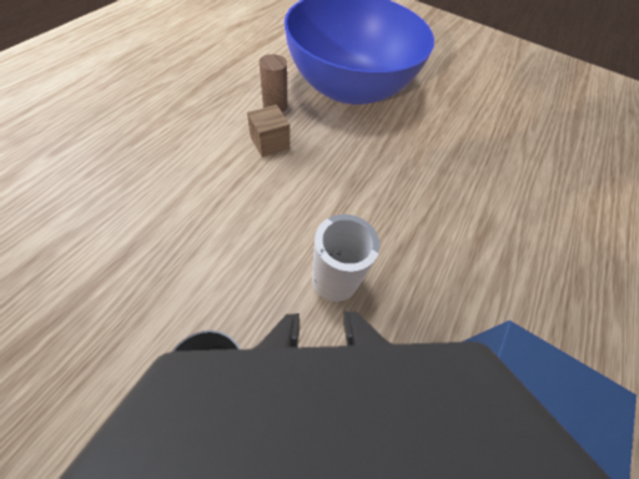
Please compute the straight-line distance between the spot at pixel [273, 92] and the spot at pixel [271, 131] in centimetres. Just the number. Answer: 6
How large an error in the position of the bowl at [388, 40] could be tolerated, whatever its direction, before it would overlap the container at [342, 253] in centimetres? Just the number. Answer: 16
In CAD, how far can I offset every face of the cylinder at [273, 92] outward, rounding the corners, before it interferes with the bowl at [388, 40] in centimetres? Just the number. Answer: 1
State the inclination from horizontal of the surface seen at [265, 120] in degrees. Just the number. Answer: 0
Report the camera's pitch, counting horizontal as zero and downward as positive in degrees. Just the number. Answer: 59
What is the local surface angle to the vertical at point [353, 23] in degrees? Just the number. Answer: 25
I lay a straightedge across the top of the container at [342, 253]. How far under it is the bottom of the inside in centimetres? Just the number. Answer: 6
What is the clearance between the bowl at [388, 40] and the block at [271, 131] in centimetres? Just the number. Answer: 5
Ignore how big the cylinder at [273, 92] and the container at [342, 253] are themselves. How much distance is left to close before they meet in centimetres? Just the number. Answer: 18
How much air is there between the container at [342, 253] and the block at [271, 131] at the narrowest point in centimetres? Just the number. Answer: 12
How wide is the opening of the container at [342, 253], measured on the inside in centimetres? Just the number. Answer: 3
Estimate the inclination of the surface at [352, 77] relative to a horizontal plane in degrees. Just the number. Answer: 81
